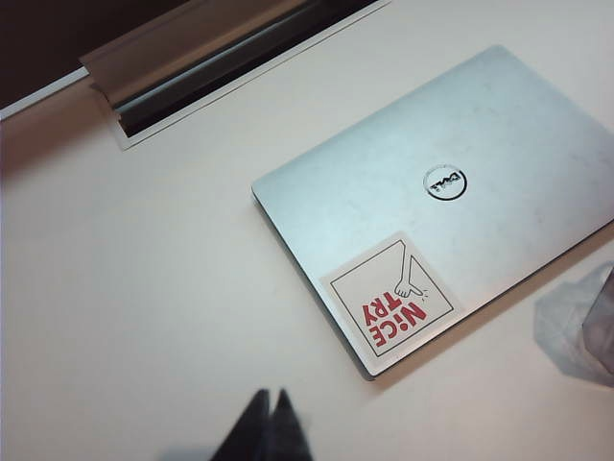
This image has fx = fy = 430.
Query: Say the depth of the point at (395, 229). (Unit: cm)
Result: 40.8 centimetres
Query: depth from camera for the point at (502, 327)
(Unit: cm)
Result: 37.5 centimetres
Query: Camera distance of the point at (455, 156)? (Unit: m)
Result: 0.436 metres
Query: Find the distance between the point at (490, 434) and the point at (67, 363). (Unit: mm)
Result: 377 millimetres
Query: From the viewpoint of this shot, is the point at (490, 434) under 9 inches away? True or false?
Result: false
